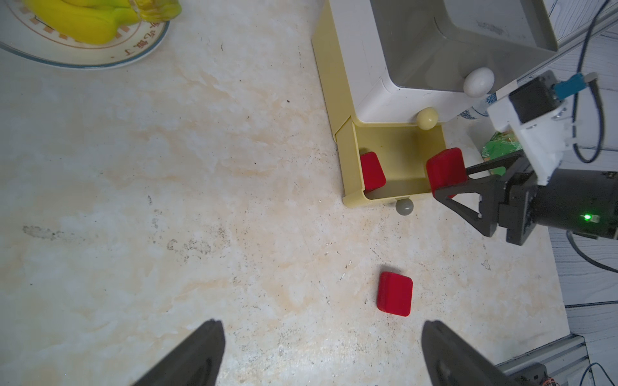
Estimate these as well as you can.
Hey, how wide's the red box @ (396,284)?
Roughly 54 mm.
Need depth of the white knob @ (479,79) from the camera.
237 mm from the camera.
